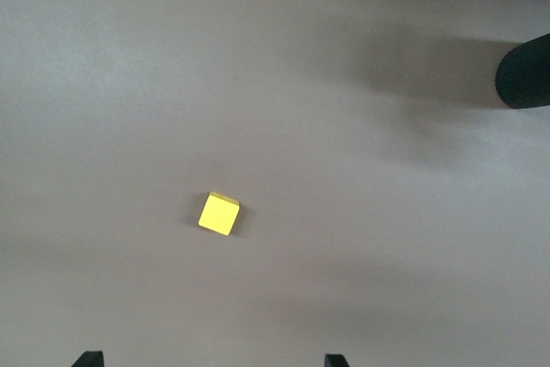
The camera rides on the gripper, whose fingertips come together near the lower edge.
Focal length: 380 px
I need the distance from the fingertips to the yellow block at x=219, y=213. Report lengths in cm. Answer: 41.4
